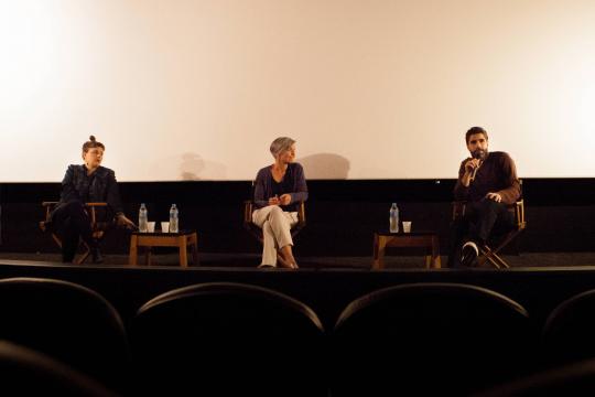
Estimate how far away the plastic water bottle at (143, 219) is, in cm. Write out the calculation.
Edges: (143, 202), (143, 232)
True span ≈ 26.3 cm
Span in pixels = 232 - 202 = 30 px
Focal length ≈ 470 px
Depth = focal length · true span / span in pixels = 470 · 26.3 / 30 = 412.0 cm
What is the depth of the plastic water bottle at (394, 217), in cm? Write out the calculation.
Edges: (394, 202), (394, 233)
True span ≈ 27.4 cm
Span in pixels = 233 - 202 = 31 px
Depth = focal length · true span / span in pixels = 470 · 27.4 / 31 = 415.4 cm
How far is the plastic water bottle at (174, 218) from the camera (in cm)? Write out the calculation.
Edges: (173, 203), (173, 233)
True span ≈ 26.8 cm
Span in pixels = 233 - 203 = 30 px
Depth = focal length · true span / span in pixels = 470 · 26.8 / 30 = 419.9 cm
